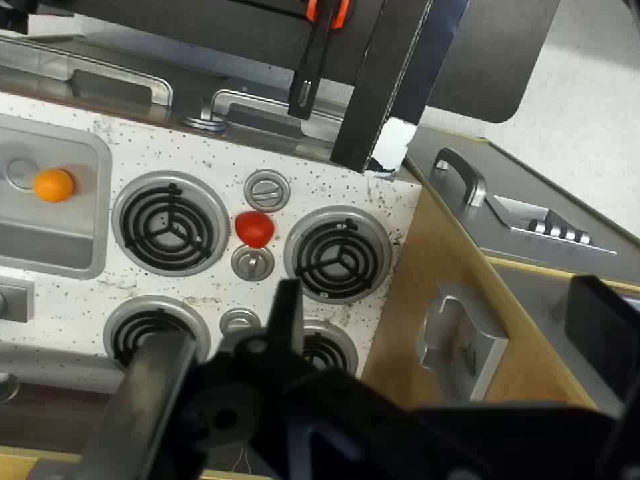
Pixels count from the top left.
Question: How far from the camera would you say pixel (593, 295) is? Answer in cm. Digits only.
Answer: 13.9

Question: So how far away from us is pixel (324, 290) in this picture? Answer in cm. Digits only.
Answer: 61.6

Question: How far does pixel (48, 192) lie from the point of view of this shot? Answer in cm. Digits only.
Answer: 60.7

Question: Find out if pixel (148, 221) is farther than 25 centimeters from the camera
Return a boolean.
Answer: True

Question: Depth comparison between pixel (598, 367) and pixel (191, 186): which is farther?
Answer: pixel (191, 186)

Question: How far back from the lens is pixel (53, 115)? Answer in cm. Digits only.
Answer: 53.7

